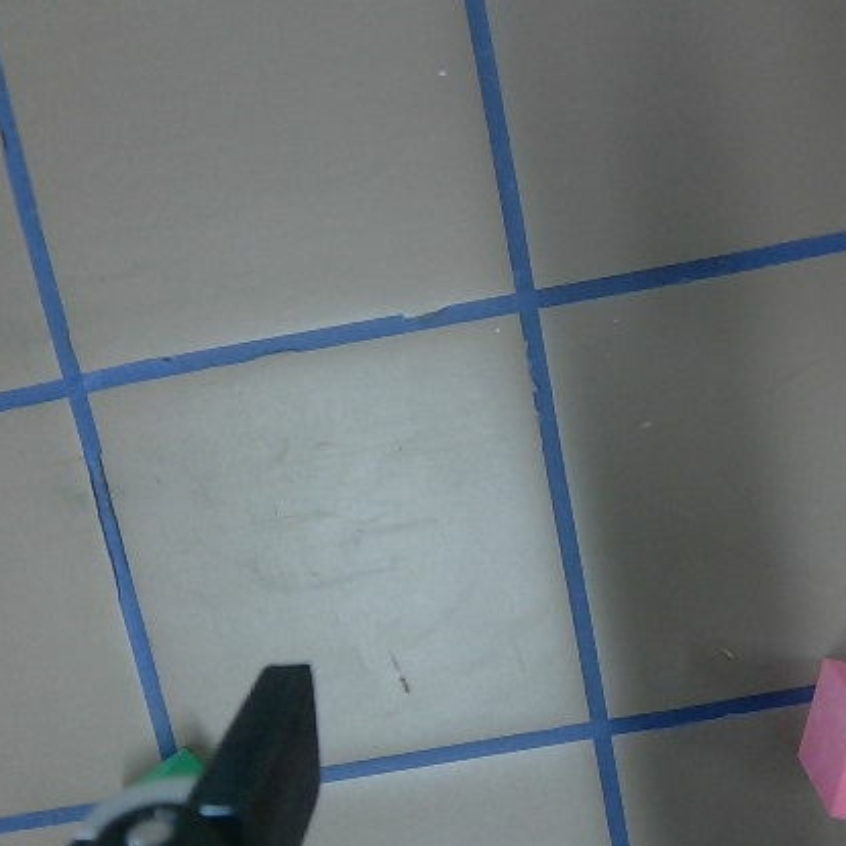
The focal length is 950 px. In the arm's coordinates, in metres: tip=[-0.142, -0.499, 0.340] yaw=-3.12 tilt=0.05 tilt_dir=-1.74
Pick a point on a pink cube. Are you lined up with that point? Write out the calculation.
Pink cube: at (844, 741)
Going straight down, the gripper lands at: (563, 421)
Offset right in the image ~ 0.134 m
Offset up in the image ~ -0.153 m
Image right, in the arm's axes = (cos(yaw), sin(yaw)) = (cos(-3.12), sin(-3.12)) = (-1.000, -0.022)
Image up, in the arm's axes = (-sin(yaw), cos(yaw)) = (0.022, -1.000)
Move = offset right * image right + offset up * image up = 0.134 * (-1.000, -0.022) + (-0.153) * (0.022, -1.000) = (-0.137, 0.150) m
Goal = tip + move = (-0.142, -0.499) + (-0.137, 0.150) = (-0.279, -0.349) m
Length of the move = sqrt((-0.137)**2 + 0.150**2) = 0.203 m
Lined up (within 0.02 m)? 0.203 >= 0.02, so no
